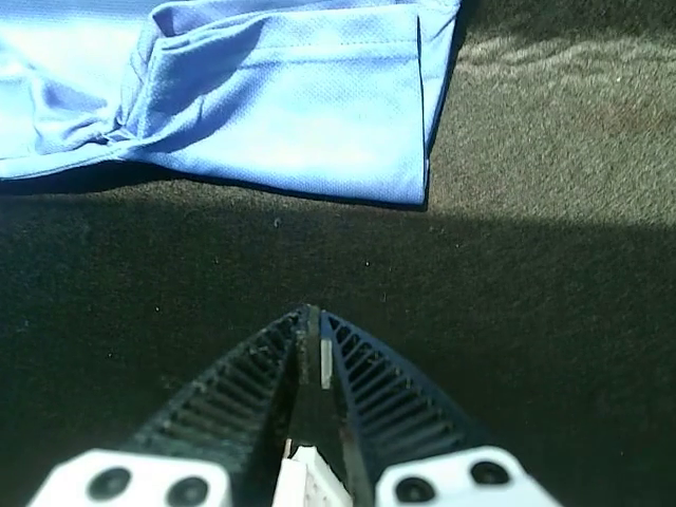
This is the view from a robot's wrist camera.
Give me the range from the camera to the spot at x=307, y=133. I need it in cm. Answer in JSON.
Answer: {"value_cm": 21.8}
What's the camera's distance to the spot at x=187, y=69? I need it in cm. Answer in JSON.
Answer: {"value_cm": 20.0}
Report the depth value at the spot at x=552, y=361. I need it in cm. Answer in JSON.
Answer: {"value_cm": 25.5}
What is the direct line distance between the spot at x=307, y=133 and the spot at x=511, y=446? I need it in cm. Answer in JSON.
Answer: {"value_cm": 20.4}
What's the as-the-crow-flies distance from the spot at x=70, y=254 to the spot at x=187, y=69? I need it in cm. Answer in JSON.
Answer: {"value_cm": 11.6}
